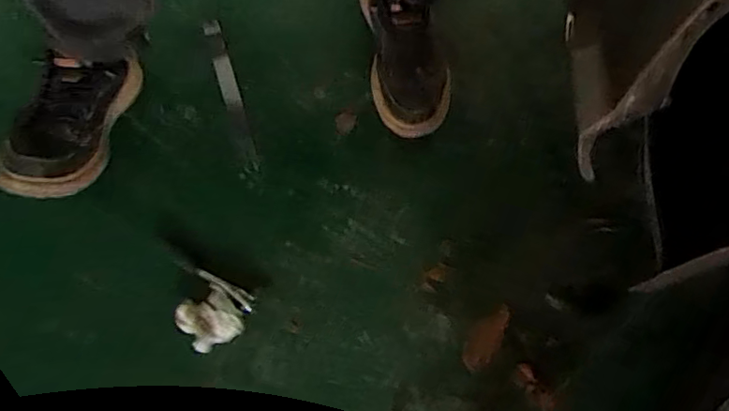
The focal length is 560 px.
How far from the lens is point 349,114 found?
0.742m

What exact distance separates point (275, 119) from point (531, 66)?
36.2 centimetres

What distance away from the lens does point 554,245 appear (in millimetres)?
708

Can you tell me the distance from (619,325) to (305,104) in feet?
1.602

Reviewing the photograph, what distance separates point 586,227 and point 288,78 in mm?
442

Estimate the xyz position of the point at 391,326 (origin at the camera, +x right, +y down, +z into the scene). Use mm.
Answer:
(32, 145, 668)

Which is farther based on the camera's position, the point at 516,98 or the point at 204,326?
the point at 516,98

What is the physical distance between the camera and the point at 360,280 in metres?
0.686

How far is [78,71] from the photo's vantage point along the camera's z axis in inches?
23.90

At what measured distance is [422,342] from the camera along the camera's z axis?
666mm

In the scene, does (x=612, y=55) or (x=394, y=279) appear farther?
(x=394, y=279)

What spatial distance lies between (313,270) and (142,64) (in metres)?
0.346

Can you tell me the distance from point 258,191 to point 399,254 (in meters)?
0.196

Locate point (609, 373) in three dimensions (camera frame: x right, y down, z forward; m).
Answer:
(0.291, 0.200, 0.660)

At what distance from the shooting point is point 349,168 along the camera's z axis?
727 mm

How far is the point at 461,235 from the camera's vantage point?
0.710 m

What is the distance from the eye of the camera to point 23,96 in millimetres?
967

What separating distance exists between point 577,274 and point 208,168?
500 millimetres

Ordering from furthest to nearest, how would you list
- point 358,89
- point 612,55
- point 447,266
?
point 358,89 > point 447,266 > point 612,55

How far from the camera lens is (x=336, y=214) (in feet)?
2.319

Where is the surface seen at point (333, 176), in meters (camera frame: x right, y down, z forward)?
(-0.041, -0.037, 0.723)

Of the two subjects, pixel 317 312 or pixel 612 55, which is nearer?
pixel 612 55

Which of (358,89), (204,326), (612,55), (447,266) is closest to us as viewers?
(612,55)
